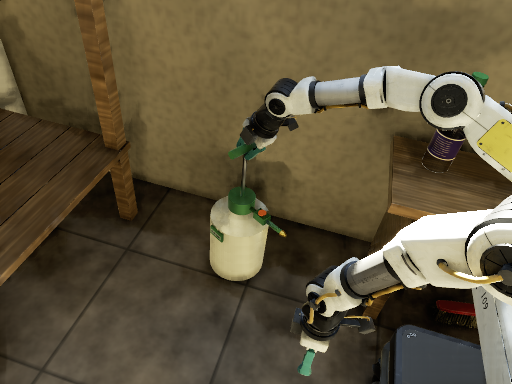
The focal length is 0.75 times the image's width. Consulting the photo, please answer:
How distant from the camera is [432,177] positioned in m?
0.909

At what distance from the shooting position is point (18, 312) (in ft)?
3.420

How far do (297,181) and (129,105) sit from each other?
1.979 ft

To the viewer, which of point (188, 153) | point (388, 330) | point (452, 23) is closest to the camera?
point (452, 23)

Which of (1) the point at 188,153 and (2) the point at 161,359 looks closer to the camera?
(2) the point at 161,359

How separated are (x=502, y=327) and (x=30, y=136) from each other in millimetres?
1217

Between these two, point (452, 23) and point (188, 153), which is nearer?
point (452, 23)

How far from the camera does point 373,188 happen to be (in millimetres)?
1198

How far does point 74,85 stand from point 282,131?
2.323 feet

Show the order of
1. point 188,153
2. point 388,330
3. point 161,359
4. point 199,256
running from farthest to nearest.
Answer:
point 188,153
point 199,256
point 388,330
point 161,359

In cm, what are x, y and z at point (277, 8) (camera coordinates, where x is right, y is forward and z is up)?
(5.2, 93.9, 44.7)

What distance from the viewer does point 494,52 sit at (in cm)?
86.8

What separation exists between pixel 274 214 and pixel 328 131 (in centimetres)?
40.4

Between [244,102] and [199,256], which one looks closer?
[244,102]

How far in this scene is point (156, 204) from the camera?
54.61 inches

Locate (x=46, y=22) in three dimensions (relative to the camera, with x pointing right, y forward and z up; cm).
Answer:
(-62.4, 114.8, 50.5)

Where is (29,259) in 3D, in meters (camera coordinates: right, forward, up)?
(-0.687, 1.169, -0.205)

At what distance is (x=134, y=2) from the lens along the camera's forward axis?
3.384 ft

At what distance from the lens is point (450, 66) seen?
0.913 m

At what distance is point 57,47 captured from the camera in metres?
1.194

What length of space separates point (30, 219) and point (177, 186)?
0.597 metres

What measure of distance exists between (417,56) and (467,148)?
11.64 inches

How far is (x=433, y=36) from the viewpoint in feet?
2.895
